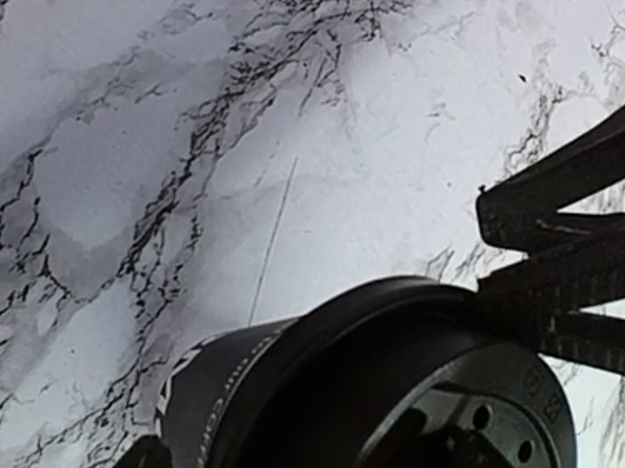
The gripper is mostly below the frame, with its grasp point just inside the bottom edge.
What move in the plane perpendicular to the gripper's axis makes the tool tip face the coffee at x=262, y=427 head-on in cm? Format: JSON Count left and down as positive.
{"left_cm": 0.8, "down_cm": -1.4}
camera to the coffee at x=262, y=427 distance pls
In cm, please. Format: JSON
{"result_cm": 8.5}
